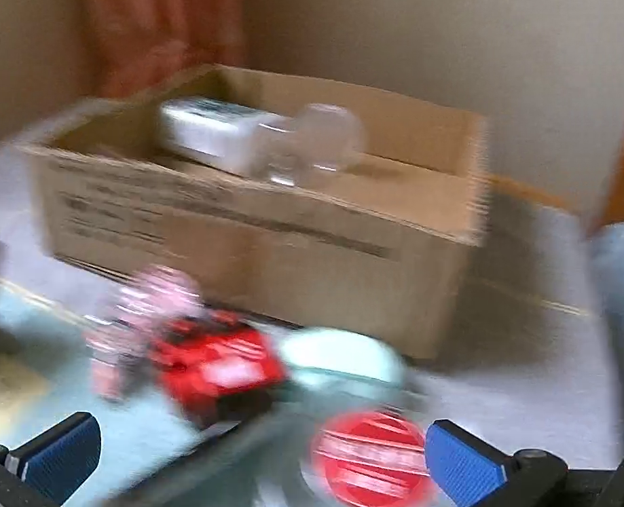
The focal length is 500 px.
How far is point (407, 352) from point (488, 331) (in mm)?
71

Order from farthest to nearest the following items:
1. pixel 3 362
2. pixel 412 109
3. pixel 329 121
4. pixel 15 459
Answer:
pixel 412 109 > pixel 329 121 > pixel 3 362 > pixel 15 459

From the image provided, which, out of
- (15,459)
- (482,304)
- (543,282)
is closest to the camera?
(15,459)

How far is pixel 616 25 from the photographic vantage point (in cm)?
71.9

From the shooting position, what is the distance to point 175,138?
378 millimetres

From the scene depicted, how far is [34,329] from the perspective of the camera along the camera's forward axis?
0.820 ft

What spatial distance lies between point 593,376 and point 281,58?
895 millimetres

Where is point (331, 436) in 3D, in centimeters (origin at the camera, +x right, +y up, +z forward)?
(0.8, -6.4, 17.2)

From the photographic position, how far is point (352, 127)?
392mm

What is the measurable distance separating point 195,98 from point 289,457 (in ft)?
1.028

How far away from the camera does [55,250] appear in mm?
298

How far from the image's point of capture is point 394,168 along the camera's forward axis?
1.443 feet

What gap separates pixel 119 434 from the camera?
0.205m

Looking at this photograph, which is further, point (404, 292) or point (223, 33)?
point (223, 33)

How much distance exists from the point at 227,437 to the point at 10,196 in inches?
11.56

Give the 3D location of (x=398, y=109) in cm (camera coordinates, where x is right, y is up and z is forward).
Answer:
(7.8, 12.8, 43.3)

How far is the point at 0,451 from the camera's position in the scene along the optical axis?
0.082 metres

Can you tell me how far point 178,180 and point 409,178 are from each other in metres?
0.239

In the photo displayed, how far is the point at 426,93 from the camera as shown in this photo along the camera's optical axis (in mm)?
931

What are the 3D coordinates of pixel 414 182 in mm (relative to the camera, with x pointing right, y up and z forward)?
(87, 60, 422)

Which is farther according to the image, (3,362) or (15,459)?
(3,362)

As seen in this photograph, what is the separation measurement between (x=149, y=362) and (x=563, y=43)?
34.79 inches

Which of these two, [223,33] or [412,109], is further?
[223,33]
